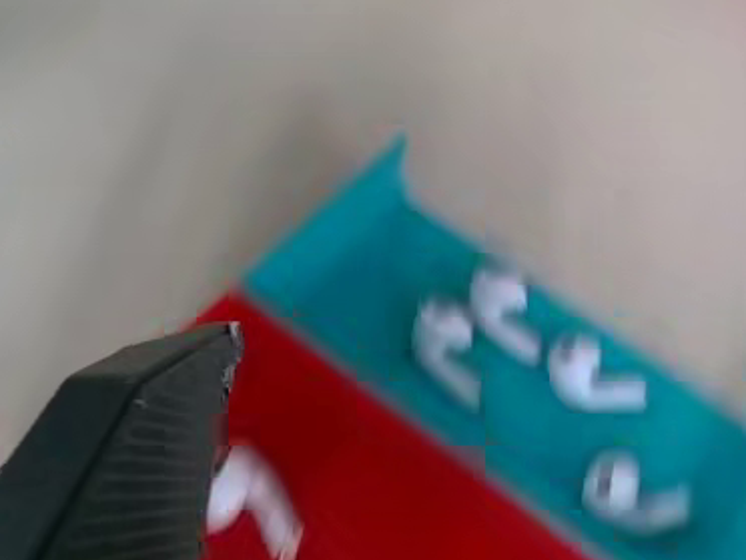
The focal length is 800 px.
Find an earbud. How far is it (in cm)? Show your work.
Position in the image: (580, 386)
Endpoints: (551, 347), (627, 410)
Apparent size = √((627 − 551)² + (410 − 347)²) = 99 px
Real size ≈ 2.9 cm
Distance from the camera = focal length × real size ÷ apparent size = 800 × 2.9 ÷ 99 = 23.4 cm
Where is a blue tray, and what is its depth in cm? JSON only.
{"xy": [394, 265], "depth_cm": 25.0}
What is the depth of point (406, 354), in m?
0.234
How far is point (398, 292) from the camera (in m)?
0.245
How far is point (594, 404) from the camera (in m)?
0.235
